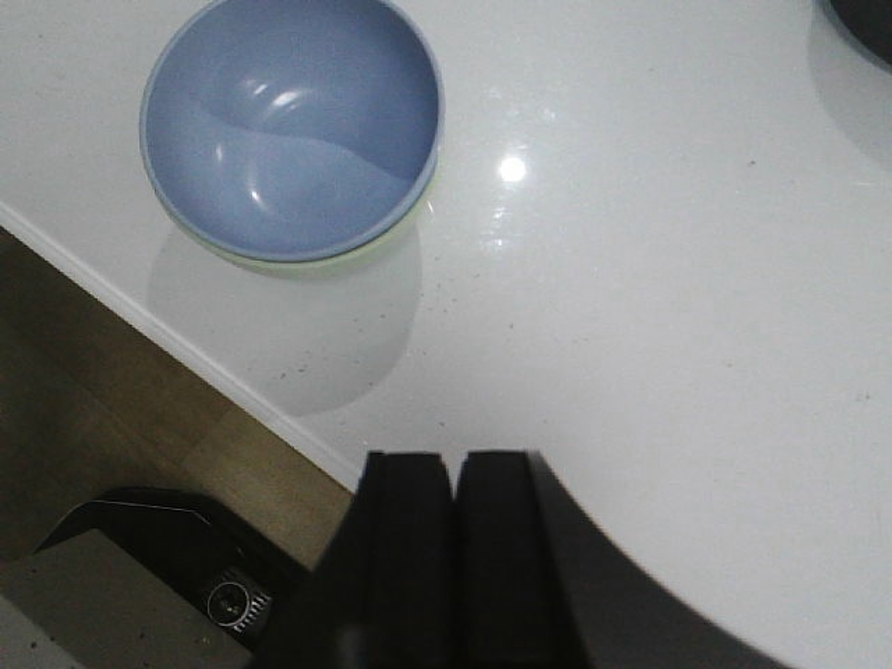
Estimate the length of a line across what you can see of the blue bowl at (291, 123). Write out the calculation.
Real size ≈ 12.9 cm
Opposite edges: (141, 131), (438, 131)
Apparent size = 438 - 141 = 297 px
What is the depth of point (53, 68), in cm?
39.0
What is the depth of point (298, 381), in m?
0.33
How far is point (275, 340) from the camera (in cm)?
33.9
